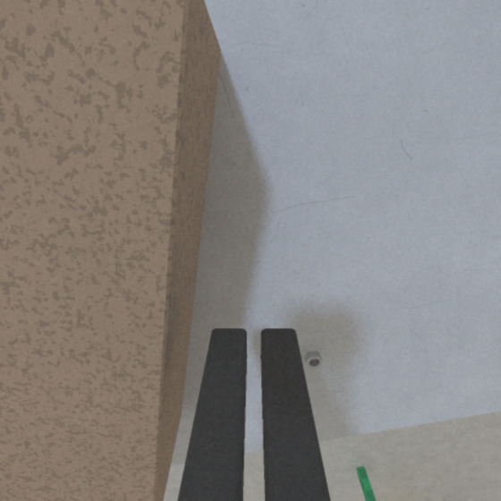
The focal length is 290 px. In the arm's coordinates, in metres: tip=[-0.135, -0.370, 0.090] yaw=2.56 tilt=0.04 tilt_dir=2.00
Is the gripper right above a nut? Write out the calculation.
Nut: at (314, 362)
Spot straight below the gripper: (250, 274)
Gap right in the picture ≈ 0.040 m
Gap up in the picture ≈ -0.065 m
Picture right, in the arm's axes = (cos(yaw), sin(yaw)) = (cos(2.56), sin(2.56)) = (-0.836, 0.549)
Picture up, in the arm's axes = (-sin(yaw), cos(yaw)) = (-0.549, -0.836)
Move = gap right · picture right + gap up · picture up = 0.040 · (-0.836, 0.549) + (-0.065) · (-0.549, -0.836) = (0.002, 0.076) m
Target = tip + move = (-0.135, -0.370) + (0.002, 0.076) = (-0.133, -0.294) m
Distance to move = √(0.002² + 0.076²) = 0.076 m
Lined up (within 0.02 m)? 0.076 ≥ 0.02, so no
